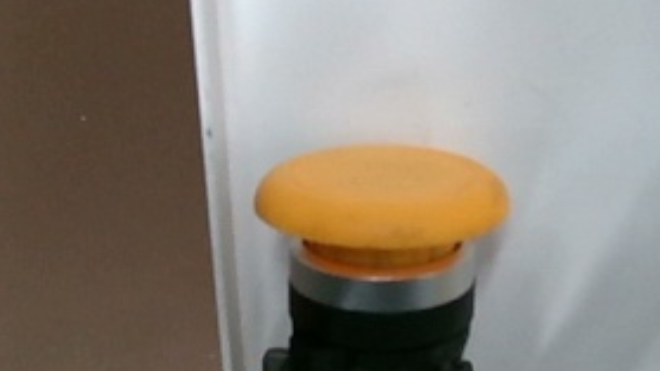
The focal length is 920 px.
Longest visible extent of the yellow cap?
Roughly 0.038m
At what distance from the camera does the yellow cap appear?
Roughly 0.133m
